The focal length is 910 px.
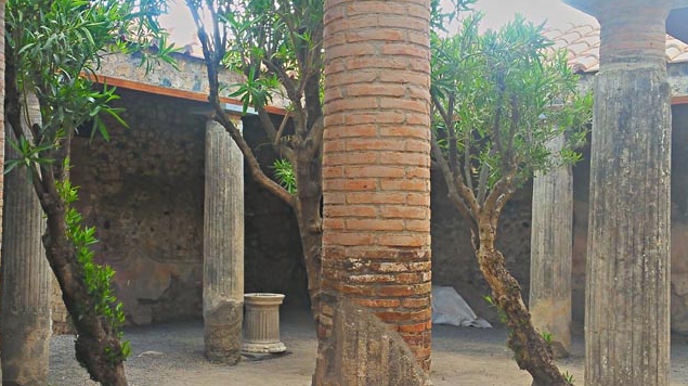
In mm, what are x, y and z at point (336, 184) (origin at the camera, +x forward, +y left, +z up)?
(3696, 32, 33)

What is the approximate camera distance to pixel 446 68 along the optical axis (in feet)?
28.2

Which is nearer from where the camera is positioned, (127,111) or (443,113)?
(443,113)

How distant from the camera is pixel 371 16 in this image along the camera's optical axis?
3.66m

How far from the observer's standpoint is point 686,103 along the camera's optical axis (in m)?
12.3

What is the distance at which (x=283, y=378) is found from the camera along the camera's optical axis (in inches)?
411

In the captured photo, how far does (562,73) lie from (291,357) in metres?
5.08

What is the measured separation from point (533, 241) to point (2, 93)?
329 inches

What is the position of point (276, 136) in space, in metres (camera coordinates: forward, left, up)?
(6.85, 0.51, 0.43)

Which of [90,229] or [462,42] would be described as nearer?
[90,229]

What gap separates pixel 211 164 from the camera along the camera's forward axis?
11.6m

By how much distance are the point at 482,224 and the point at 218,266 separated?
3.77 meters

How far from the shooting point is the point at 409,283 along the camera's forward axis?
3.65m

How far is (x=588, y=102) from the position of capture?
9568mm

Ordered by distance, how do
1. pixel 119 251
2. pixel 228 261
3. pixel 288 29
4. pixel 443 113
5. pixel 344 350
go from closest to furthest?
pixel 344 350, pixel 288 29, pixel 443 113, pixel 228 261, pixel 119 251

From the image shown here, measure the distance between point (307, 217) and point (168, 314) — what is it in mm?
8134

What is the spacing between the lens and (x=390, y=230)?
363 cm

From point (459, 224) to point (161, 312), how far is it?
17.8ft

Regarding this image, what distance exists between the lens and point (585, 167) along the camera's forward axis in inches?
561

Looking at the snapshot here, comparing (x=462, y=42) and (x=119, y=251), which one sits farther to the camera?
(x=119, y=251)

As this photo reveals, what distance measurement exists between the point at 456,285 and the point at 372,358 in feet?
41.8

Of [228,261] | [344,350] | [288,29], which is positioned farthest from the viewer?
[228,261]

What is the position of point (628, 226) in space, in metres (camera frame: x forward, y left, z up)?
(5.87, -1.79, -0.21)
